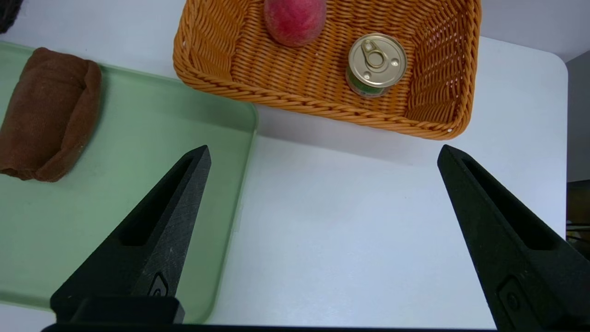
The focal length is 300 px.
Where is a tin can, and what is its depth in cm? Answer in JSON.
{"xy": [376, 62], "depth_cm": 33.8}
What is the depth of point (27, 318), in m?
0.302
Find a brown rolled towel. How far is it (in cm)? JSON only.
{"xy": [45, 115], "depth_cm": 28.3}
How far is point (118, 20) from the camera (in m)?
0.373
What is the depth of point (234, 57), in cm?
36.3
